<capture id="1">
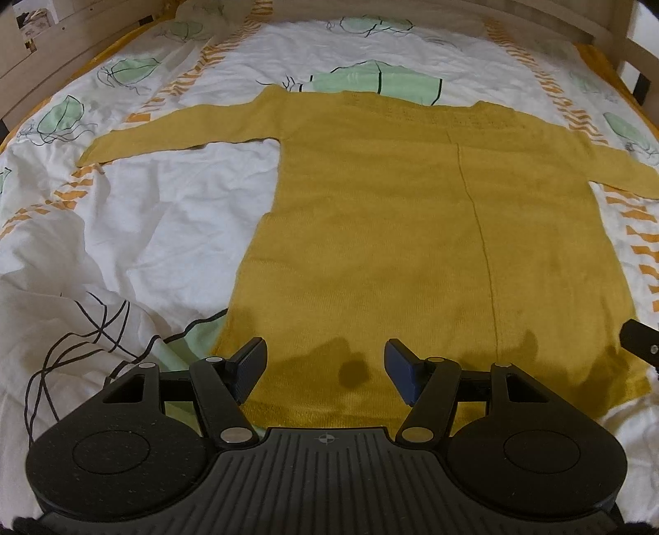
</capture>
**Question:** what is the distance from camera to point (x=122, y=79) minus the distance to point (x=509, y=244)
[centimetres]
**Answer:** About 27.0 cm further away.

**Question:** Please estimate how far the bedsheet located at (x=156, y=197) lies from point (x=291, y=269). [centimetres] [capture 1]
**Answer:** About 20.7 cm apart.

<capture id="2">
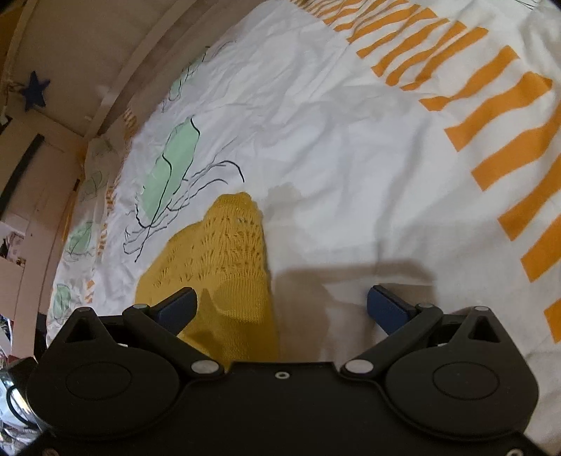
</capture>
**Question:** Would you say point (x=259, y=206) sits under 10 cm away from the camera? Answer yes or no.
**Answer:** No

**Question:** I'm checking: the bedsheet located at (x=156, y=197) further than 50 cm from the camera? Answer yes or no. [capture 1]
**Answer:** No

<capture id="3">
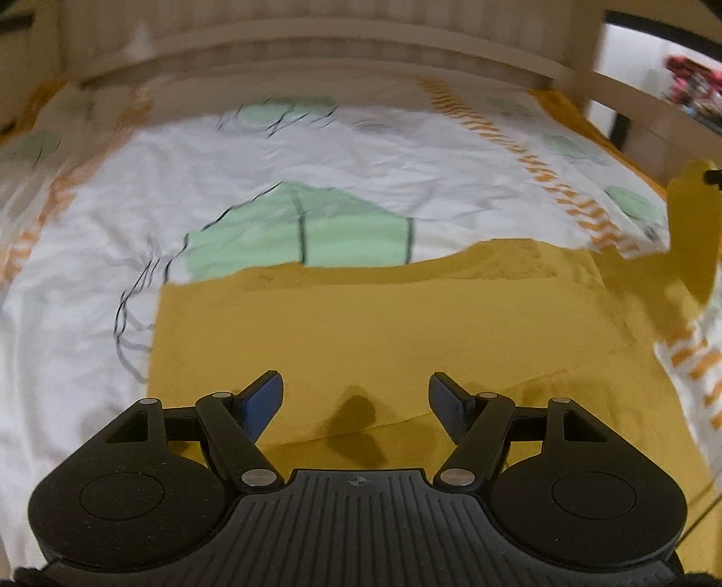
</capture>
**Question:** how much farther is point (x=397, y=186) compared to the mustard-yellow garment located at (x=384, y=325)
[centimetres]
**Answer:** About 15.8 cm further away.

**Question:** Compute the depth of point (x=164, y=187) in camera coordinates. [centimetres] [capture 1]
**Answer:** 32.4 cm or so.

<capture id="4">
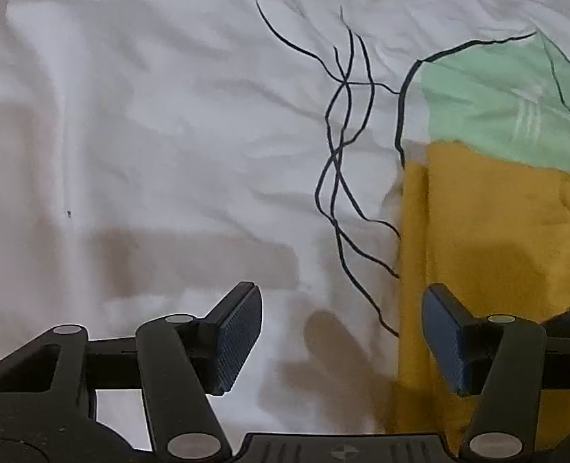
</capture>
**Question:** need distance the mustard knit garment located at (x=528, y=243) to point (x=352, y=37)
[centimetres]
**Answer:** Approximately 16.6 cm.

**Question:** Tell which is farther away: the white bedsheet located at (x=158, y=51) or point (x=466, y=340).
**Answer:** The white bedsheet located at (x=158, y=51) is farther.

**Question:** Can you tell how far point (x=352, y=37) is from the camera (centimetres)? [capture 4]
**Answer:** Roughly 30.3 cm from the viewpoint.

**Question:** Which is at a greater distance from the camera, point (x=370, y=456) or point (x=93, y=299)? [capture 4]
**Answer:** Probably point (x=93, y=299).

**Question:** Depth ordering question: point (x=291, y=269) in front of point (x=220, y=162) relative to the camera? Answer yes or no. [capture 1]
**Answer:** Yes

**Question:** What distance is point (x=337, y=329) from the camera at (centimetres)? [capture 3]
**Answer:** Depth: 23.3 cm.

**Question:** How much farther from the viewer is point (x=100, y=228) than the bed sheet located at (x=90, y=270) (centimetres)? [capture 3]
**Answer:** About 4.7 cm further away.

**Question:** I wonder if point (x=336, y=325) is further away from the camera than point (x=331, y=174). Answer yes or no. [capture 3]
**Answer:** No

